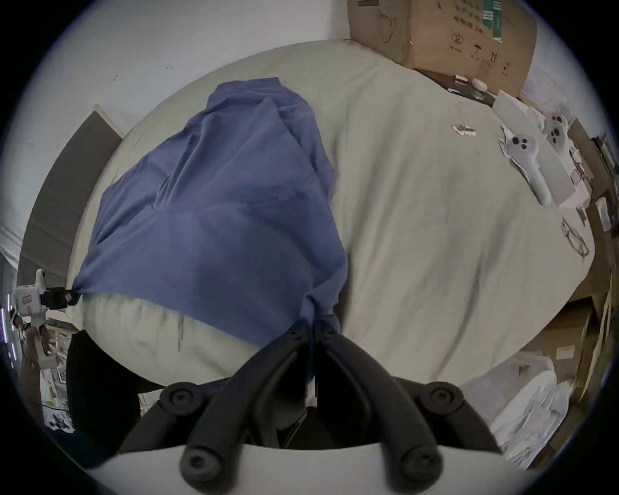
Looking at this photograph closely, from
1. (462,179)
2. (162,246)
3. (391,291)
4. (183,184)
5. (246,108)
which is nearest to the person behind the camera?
(391,291)

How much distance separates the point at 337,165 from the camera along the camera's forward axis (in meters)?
0.17

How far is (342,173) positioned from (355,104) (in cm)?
14.6

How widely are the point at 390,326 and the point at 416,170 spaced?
147 millimetres

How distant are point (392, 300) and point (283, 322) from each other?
8.0 centimetres

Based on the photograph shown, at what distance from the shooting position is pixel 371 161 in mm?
164

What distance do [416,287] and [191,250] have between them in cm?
19.6

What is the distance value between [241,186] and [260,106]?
0.15m

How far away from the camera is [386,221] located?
14.0 cm

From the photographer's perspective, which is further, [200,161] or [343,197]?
[200,161]

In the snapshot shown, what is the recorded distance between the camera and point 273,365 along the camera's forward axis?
6.3 cm

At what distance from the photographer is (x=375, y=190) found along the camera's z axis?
0.15 m

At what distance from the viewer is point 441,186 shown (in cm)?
14.3

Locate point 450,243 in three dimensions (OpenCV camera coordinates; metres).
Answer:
(0.119, -0.003, 0.124)

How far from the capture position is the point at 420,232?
0.13 m

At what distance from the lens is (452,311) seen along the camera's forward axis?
4.22 inches

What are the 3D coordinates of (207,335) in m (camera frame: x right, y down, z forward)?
(-0.092, 0.079, 0.136)

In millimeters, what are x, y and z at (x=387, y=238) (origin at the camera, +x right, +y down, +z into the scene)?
(61, -7, 135)

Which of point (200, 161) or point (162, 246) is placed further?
point (200, 161)

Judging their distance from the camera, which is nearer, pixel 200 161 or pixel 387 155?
pixel 387 155

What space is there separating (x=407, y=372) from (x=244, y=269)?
0.15m

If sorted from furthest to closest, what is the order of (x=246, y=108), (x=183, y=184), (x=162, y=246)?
(x=246, y=108), (x=183, y=184), (x=162, y=246)

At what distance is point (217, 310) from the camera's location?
0.13 meters
